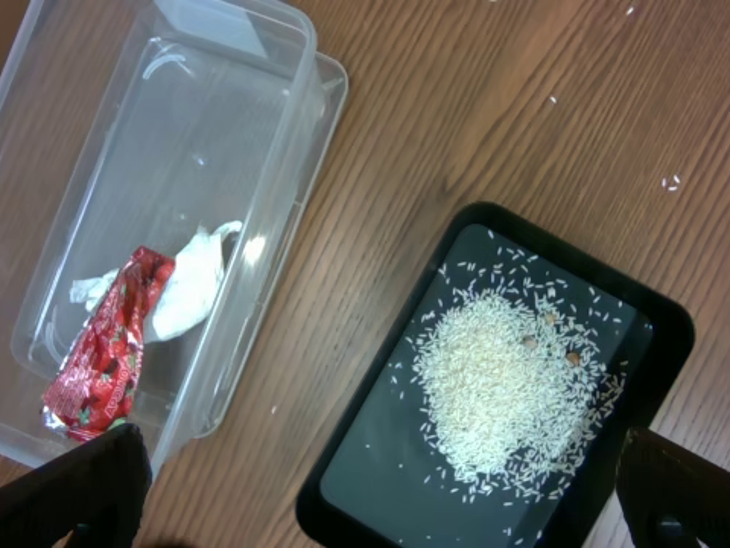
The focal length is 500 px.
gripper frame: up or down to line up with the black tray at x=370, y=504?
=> down
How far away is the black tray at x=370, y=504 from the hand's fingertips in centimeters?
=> around 32.2 centimetres
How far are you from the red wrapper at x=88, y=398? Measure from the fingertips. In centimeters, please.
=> around 30.5 centimetres
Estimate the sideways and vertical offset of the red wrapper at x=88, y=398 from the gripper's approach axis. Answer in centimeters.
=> left 19.5 centimetres, then down 14.0 centimetres
